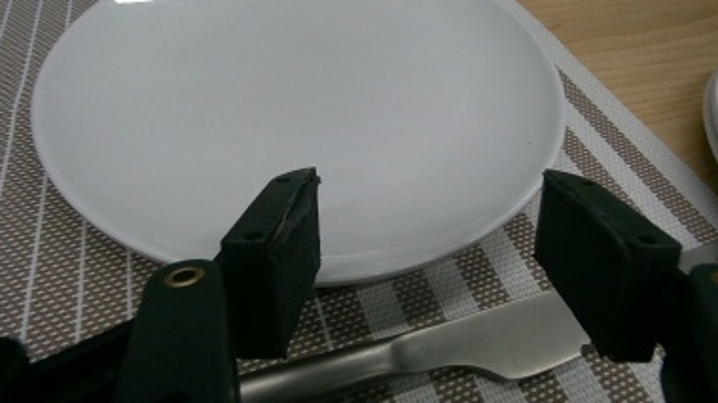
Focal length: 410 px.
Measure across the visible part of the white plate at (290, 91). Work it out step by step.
Physical span ~ 20.5 cm
Opposite edges: (33, 117), (565, 117)
Span in the image = 565 - 33 = 532 px
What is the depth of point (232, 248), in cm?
6.8
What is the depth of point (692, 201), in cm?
18.2
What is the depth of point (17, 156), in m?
0.169
